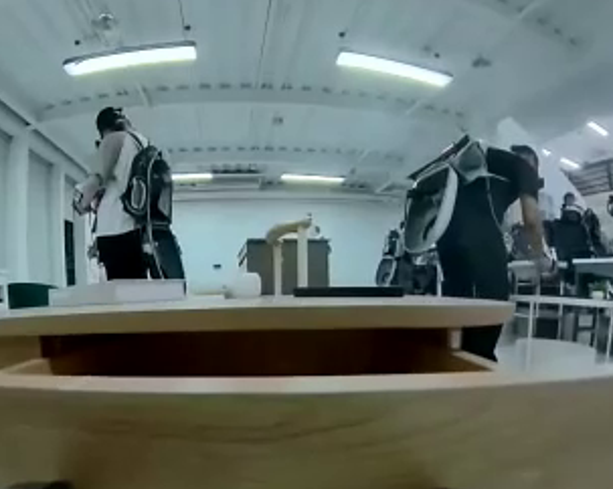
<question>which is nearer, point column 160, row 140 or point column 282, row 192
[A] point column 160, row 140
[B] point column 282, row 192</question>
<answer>A</answer>
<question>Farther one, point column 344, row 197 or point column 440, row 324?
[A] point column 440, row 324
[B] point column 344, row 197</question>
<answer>B</answer>
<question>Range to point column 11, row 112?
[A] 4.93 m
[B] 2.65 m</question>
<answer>B</answer>
